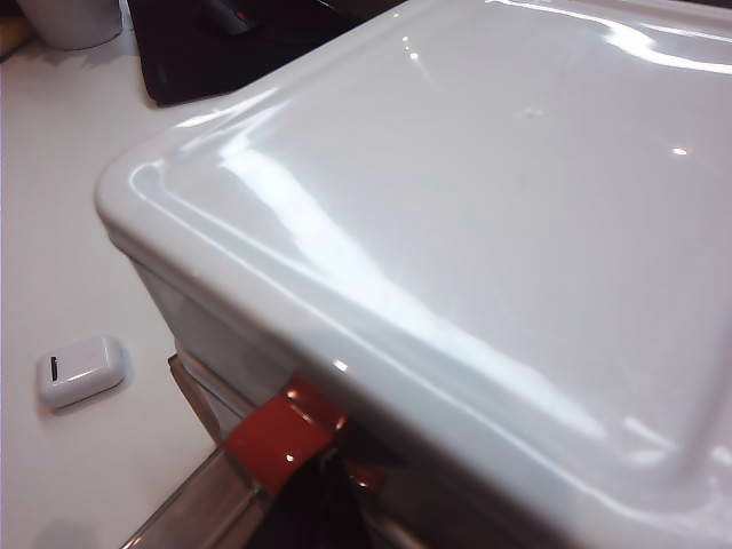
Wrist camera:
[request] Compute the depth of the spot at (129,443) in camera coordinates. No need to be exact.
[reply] 13 inches or so.
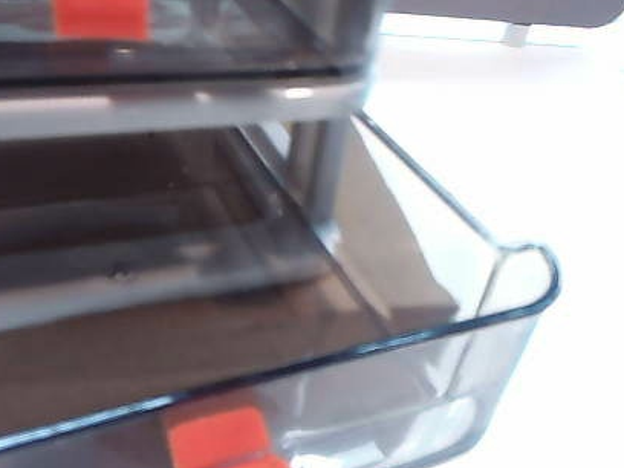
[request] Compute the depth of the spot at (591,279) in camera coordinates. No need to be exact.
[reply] 15 inches or so.
